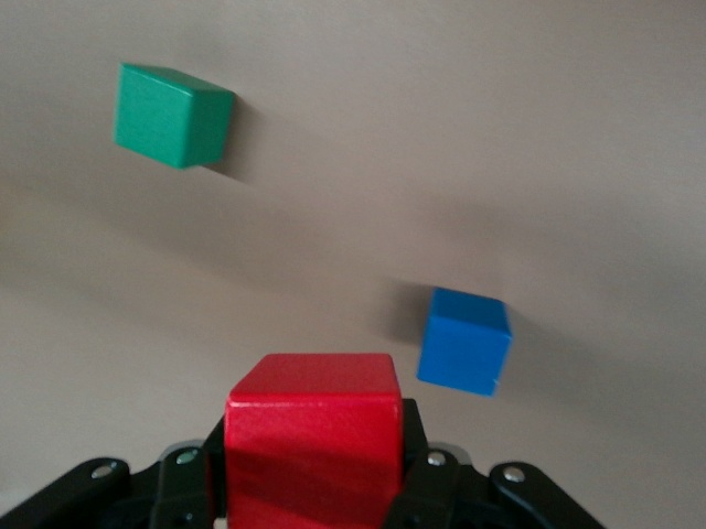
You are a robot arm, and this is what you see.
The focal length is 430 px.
What's the camera depth reading for the blue cube at (464, 339)? Report lengths in mm. Roughly is fine. Don't use digits. two hundred sixty-two millimetres
The spot at pixel (368, 127) or the red block at (313, 435): which one is farther away from the camera? the spot at pixel (368, 127)
What's the camera's distance to the spot at pixel (532, 99)? Report lengths in mm. Roughly is fine. Don't use digits. two hundred forty-nine millimetres
